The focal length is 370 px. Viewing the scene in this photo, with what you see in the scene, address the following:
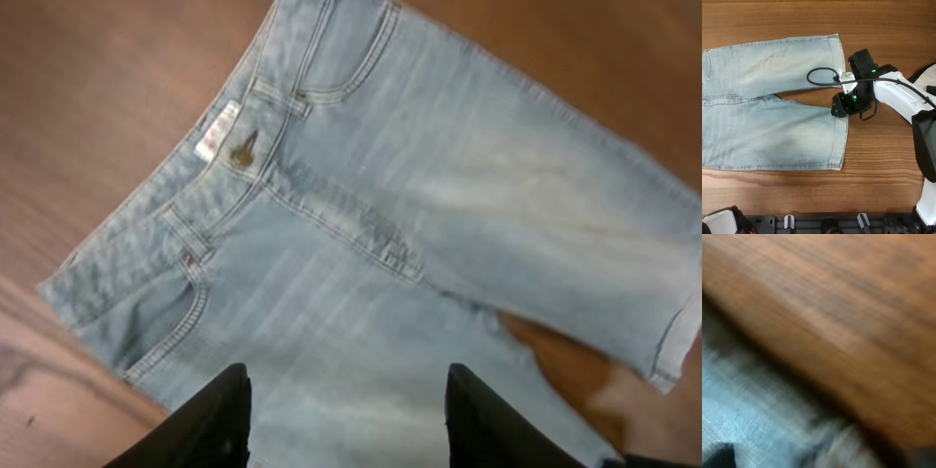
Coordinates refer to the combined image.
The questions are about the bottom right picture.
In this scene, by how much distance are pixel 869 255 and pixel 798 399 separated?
0.149ft

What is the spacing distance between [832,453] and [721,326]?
0.165ft

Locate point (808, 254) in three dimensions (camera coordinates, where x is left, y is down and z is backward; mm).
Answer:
(3, -26, -96)

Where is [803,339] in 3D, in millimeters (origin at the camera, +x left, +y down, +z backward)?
(4, -4, -105)

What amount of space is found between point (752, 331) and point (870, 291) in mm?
40

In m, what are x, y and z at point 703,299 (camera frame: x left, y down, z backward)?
(0.036, -0.016, -0.115)

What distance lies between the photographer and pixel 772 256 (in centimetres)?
10.1

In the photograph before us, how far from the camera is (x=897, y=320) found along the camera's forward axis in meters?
0.09

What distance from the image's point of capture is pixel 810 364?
107 mm

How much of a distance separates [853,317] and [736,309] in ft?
0.13

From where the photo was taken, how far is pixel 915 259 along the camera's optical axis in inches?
3.34

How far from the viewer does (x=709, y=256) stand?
0.11 metres

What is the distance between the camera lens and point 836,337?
0.10m

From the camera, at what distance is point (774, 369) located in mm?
109

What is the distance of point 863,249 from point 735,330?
0.05 metres

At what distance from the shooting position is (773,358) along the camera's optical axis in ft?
0.37

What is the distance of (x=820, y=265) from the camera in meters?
0.10
